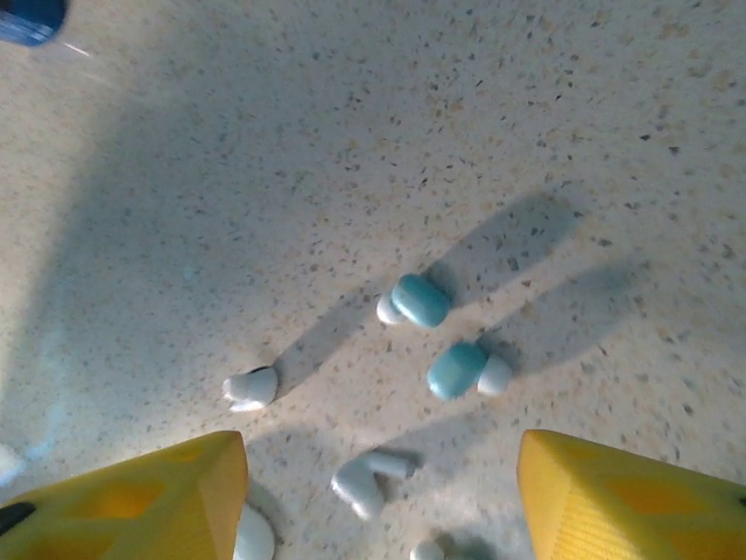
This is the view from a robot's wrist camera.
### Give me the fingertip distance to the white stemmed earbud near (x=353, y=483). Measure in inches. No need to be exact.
3 in

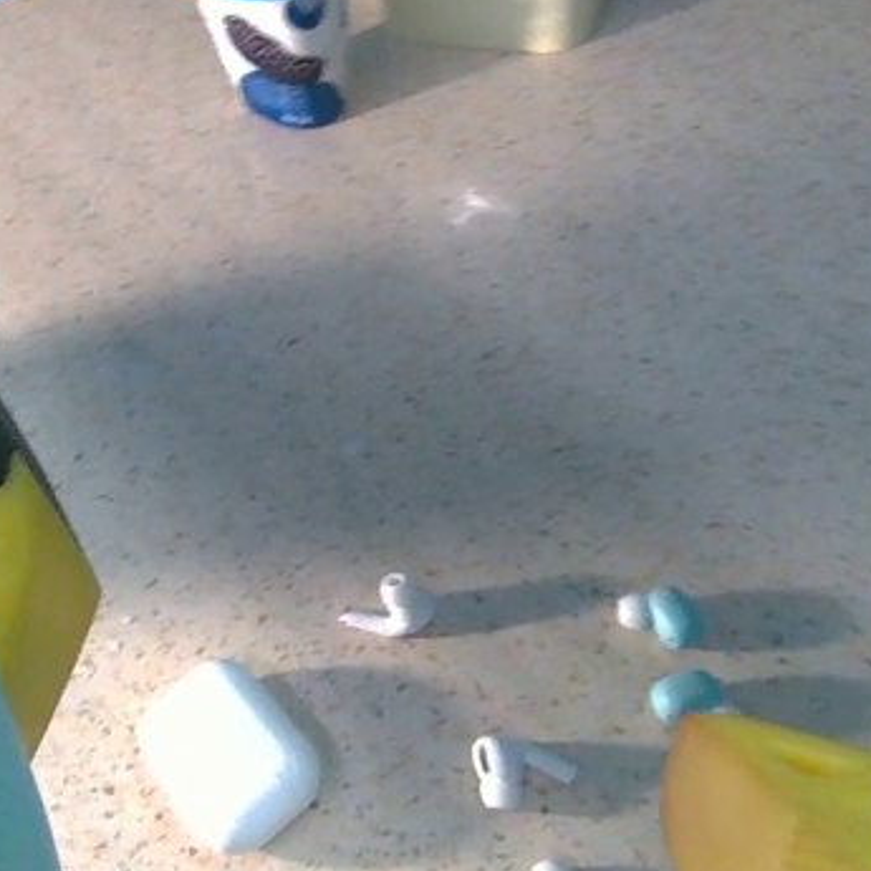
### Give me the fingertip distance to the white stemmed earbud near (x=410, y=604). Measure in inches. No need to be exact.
10 in

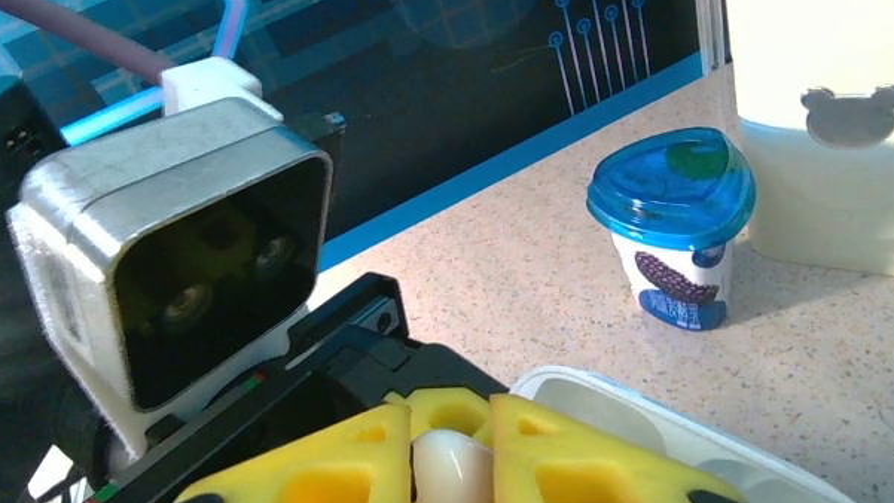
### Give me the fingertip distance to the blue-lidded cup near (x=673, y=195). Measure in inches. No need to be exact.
11 in

